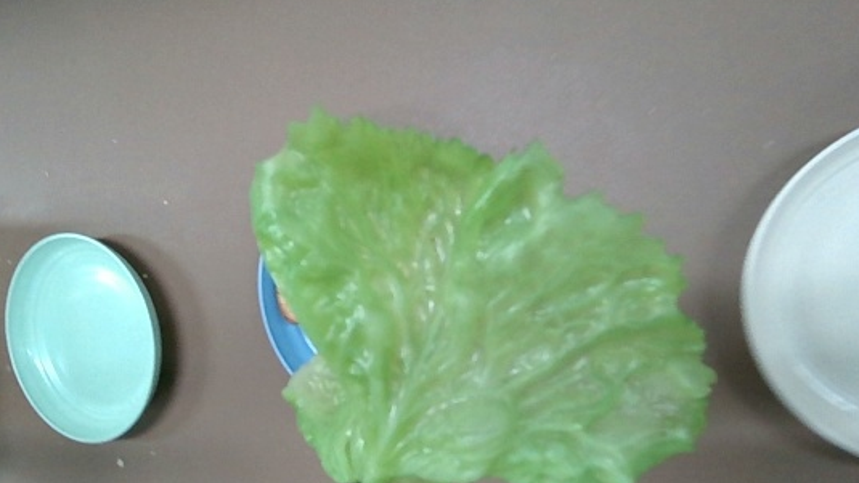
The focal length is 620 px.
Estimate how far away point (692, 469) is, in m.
0.40
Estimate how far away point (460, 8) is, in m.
0.43
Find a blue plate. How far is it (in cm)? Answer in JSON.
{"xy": [82, 329], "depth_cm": 59.9}
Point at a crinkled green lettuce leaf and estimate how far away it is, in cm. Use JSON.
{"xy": [496, 328], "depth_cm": 14.9}
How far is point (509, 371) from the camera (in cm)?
15.2
